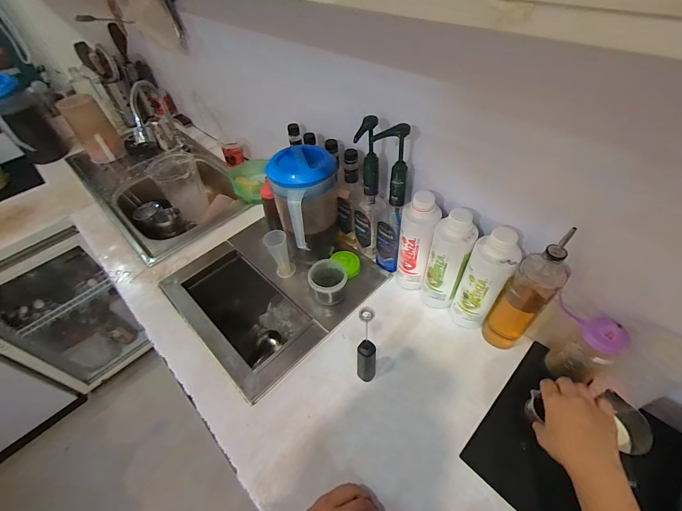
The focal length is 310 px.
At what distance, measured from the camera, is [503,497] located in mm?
525

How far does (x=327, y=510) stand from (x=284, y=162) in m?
0.638

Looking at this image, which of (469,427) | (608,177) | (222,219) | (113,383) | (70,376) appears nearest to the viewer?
(608,177)

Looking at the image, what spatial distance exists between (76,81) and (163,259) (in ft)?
3.686

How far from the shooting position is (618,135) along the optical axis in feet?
1.474

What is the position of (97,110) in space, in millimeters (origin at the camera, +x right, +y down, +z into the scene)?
(-1059, -629, 1364)

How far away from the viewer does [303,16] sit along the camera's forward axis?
0.993 metres

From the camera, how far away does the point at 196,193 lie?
1.165 m

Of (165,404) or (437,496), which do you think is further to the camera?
(165,404)

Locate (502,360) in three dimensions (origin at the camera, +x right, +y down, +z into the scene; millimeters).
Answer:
(339, 221, 657)

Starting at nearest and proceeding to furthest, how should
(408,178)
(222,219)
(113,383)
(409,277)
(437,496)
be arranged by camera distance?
1. (437,496)
2. (408,178)
3. (409,277)
4. (222,219)
5. (113,383)

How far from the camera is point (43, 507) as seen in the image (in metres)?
1.325

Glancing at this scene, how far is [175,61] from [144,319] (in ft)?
3.241

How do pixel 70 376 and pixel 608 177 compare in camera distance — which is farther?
pixel 70 376

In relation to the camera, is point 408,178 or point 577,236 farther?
point 408,178

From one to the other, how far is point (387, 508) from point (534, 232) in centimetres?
52.6

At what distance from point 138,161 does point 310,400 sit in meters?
1.265

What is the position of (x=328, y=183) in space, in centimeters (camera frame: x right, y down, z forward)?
(-2.7, -15.7, 68.2)

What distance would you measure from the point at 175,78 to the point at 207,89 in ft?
0.473

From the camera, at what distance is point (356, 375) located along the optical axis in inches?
25.54

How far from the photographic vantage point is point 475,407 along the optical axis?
591 mm

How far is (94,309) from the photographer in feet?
4.865

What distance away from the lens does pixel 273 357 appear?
68.0 centimetres
